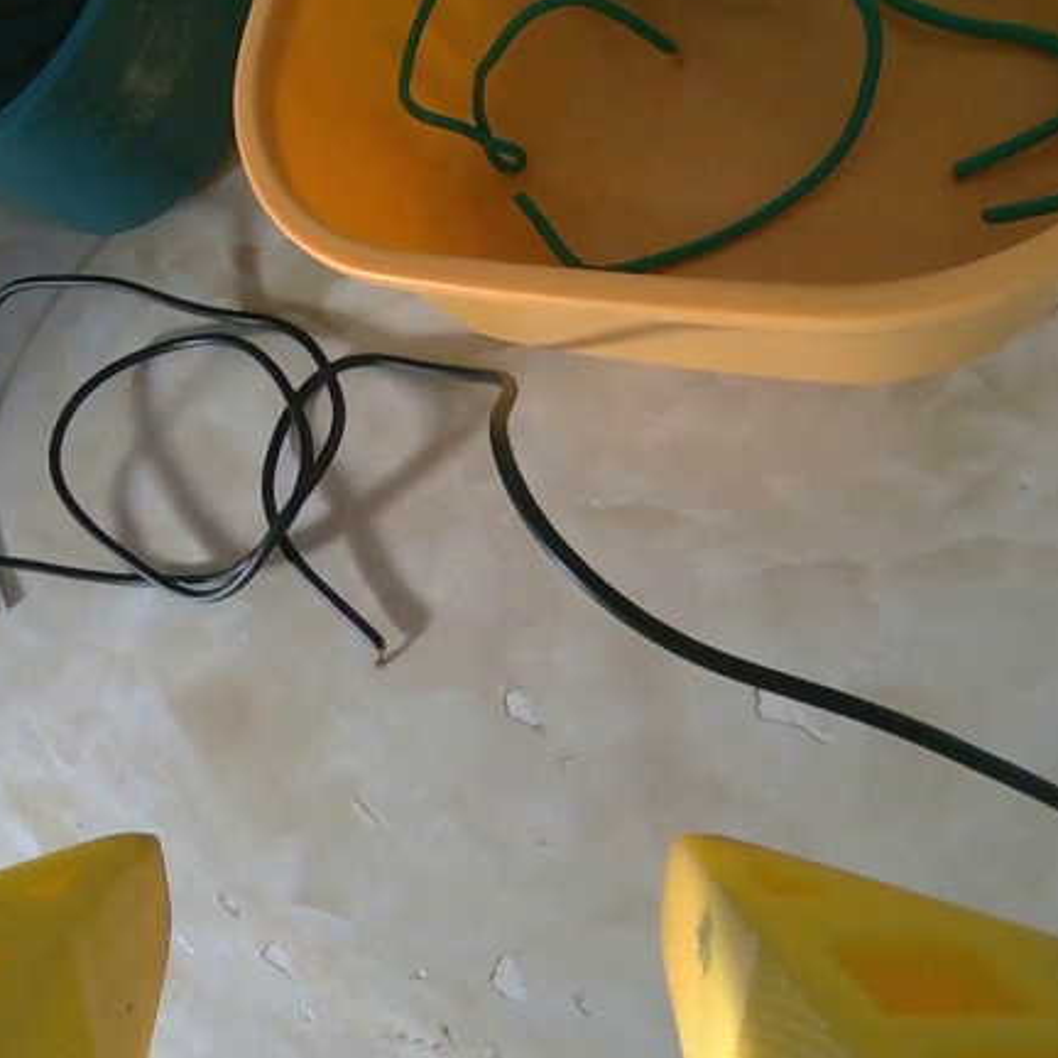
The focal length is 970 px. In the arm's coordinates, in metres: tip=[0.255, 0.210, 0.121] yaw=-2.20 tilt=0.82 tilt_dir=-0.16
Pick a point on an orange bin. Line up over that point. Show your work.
Orange bin: pixel (880, 253)
Going straight down, the gripper lands at: (658, 829)
Gap right in the picture ~ 0.052 m
Gap up in the picture ~ 0.110 m
Picture right, in the arm's axes = (cos(yaw), sin(yaw)) = (cos(-2.20), sin(-2.20)) = (-0.589, -0.808)
Picture up, in the arm's axes = (-sin(yaw), cos(yaw)) = (0.808, -0.589)
Move = gap right * picture right + gap up * picture up = 0.052 * (-0.589, -0.808) + 0.110 * (0.808, -0.589) = (0.058, -0.107) m
Goal = tip + move = (0.255, 0.210) + (0.058, -0.107) = (0.313, 0.103) m
Distance to move = sqrt(0.058**2 + (-0.107)**2) = 0.122 m
Lined up to begin with (within 0.02 m)? 0.122 >= 0.02, so no
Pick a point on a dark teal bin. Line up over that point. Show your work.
Dark teal bin: pixel (25, 111)
Going straight down, the gripper lands at: (658, 829)
Gap right in the picture ~ -0.113 m
Gap up in the picture ~ 0.154 m
Picture right, in the arm's axes = (cos(yaw), sin(yaw)) = (cos(-2.20), sin(-2.20)) = (-0.589, -0.808)
Picture up, in the arm's axes = (-sin(yaw), cos(yaw)) = (0.808, -0.589)
Move = gap right * picture right + gap up * picture up = -0.113 * (-0.589, -0.808) + 0.154 * (0.808, -0.589) = (0.191, 0.001) m
Goal = tip + move = (0.255, 0.210) + (0.191, 0.001) = (0.446, 0.211) m
Distance to move = sqrt(0.191**2 + 0.001**2) = 0.191 m
Lined up to begin with (within 0.02 m)? 0.191 >= 0.02, so no
